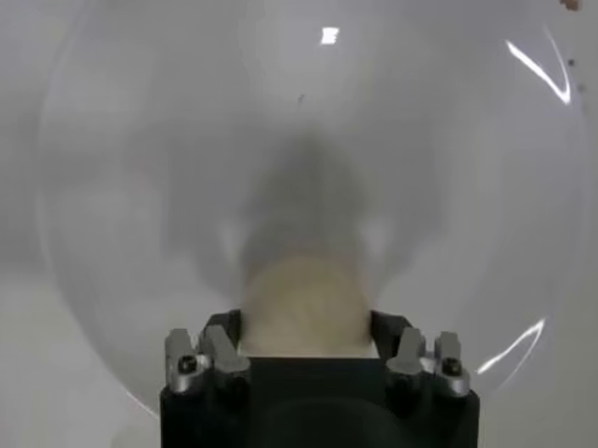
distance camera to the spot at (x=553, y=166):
26.1 centimeters.
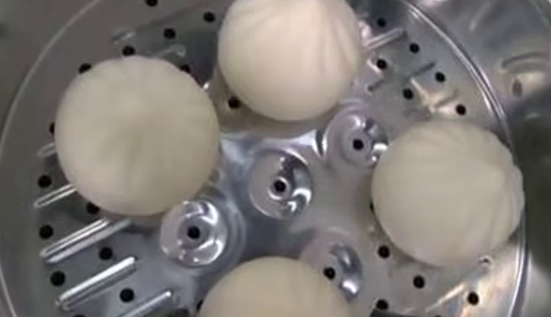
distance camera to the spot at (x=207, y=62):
26.9 centimeters.
